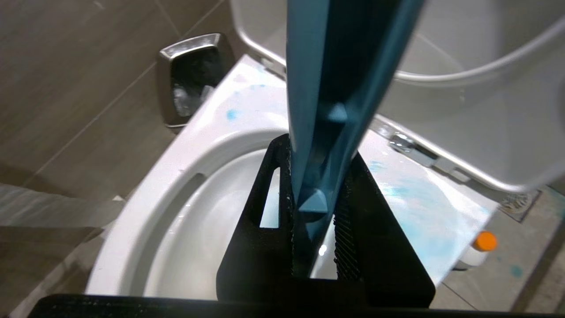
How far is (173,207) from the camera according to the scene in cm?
42.4

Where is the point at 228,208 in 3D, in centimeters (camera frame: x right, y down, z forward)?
(-10.0, 8.9, 50.5)

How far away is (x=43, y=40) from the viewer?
19.36 inches

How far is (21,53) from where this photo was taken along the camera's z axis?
0.48 meters

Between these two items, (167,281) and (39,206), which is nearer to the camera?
(167,281)

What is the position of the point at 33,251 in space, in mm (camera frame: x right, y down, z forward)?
(-664, 247, 741)

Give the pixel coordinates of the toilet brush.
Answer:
(329, 66)

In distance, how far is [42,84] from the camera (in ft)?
1.74

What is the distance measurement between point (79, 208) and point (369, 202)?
79.2 cm

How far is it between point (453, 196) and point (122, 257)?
16.86 inches

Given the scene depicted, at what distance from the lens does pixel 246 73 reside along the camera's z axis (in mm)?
443

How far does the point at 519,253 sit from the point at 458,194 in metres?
0.48

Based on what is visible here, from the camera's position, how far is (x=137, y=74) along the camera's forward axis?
2.187ft

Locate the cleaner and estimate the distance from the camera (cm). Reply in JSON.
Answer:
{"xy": [481, 247], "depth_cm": 44.5}

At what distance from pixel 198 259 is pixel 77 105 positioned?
0.43 meters

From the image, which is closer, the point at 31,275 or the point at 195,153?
the point at 195,153

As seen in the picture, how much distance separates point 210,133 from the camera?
41.8cm

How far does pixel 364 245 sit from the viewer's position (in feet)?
0.24

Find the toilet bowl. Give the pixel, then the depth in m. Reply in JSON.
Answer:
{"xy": [194, 229], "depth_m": 0.475}

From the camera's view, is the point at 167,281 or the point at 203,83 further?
the point at 203,83
